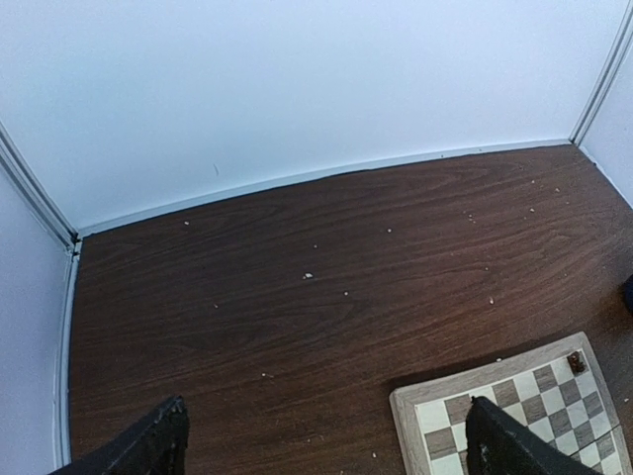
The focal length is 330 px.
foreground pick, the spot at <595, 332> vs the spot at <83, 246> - The spot at <595, 332>.
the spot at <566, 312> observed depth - 0.397 meters.
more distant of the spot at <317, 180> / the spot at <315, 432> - The spot at <317, 180>.
